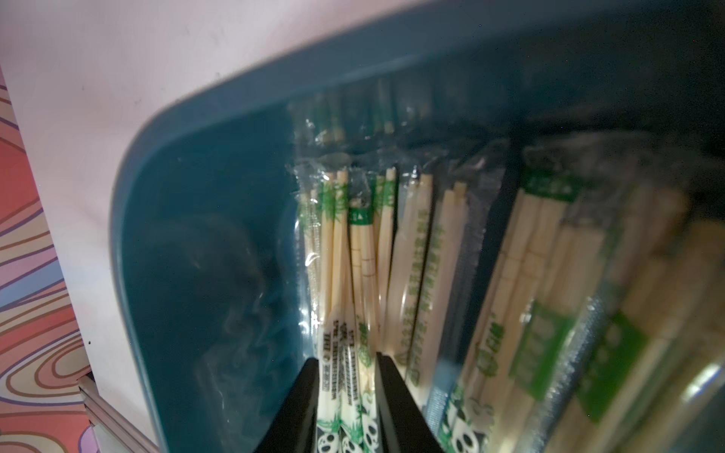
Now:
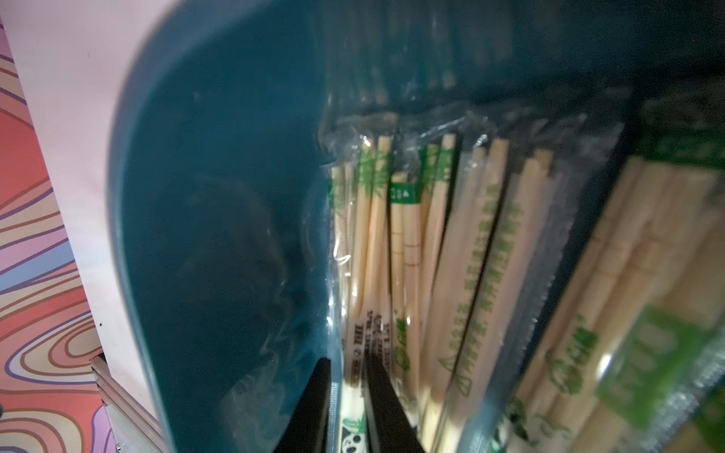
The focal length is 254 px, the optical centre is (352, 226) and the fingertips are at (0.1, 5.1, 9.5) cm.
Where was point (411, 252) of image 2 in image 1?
[367, 265]
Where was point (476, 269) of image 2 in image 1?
[416, 277]
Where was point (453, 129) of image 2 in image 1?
[393, 165]
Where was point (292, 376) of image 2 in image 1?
[270, 379]
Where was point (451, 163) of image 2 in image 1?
[393, 192]
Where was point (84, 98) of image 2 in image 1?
[81, 133]
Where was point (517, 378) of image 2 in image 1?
[458, 368]
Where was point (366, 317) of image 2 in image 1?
[333, 326]
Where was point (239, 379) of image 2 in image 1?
[221, 382]
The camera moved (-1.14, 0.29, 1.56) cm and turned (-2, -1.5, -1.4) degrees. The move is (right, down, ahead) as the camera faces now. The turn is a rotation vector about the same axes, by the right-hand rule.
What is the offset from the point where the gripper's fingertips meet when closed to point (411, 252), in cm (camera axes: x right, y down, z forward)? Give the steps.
Same point in image 1: (367, 265)
Lens distortion: small
With the camera's turn undone = (367, 265) rotated by (2, 1.5, 1.4) degrees = (373, 256)
Shift in x = 373 − 411 = -38 px
Pixels from centre = 373 − 352 = 21 px
Depth = (focal length × move right − pixels from centre × move ahead) / shift = (254 × (-1.14) − 21 × 1.56) / (-38) = (-289.56 − 32.76) / (-38) = -322.32 / (-38) = 8.5 cm
Right of the camera = (x − centre x) × depth / focal length = (411 − 352) × 8.5 / 254 = 2.0 cm
Down from the camera = (y − centre y) × depth / focal length = (252 − 226) × 8.5 / 254 = 0.9 cm
Offset = (right, down, depth) − fingertips = (2.0, 0.9, 8.5) − (0.1, 5.1, 9.5) = (1.9, -4.2, -1.0) cm
Is that point where the fingertips would close? no
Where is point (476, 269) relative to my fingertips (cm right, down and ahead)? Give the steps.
Same point in image 1: (416, 277)
Lens distortion: small
With the camera's turn undone = (416, 277) rotated by (2, 1.5, 1.4) degrees = (422, 270)
Shift in x = 422 − 476 = -54 px
Pixels from centre = 422 − 352 = 70 px
Depth = (focal length × move right − pixels from centre × move ahead) / shift = (254 × (-1.14) − 70 × 1.56) / (-54) = (-289.56 − 109.2) / (-54) = -398.76 / (-54) = 7.4 cm
Right of the camera = (x − centre x) × depth / focal length = (476 − 352) × 7.4 / 254 = 3.6 cm
Down from the camera = (y − centre y) × depth / focal length = (269 − 226) × 7.4 / 254 = 1.3 cm
Offset = (right, down, depth) − fingertips = (3.6, 1.3, 7.4) − (0.1, 5.1, 9.5) = (3.5, -3.8, -2.1) cm
Is that point where the fingertips would close? no
